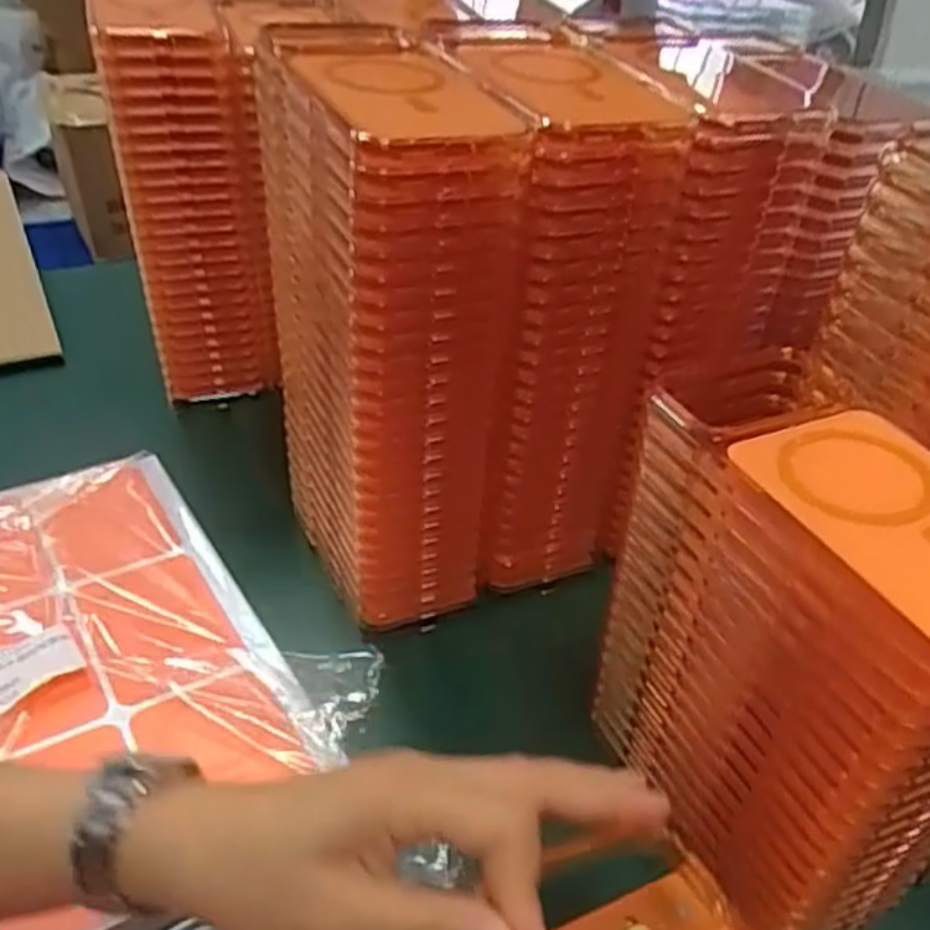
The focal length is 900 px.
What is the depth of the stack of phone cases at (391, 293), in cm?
48.2
